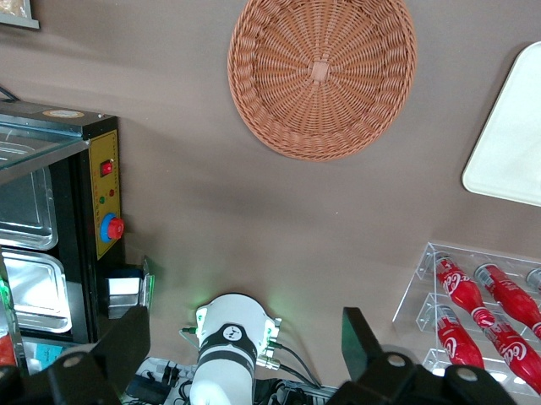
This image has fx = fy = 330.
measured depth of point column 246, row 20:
19.3 inches
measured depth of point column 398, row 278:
28.5 inches
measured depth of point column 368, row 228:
26.7 inches
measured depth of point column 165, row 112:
23.8 inches
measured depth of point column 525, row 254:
26.9 inches
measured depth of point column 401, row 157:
24.2 inches
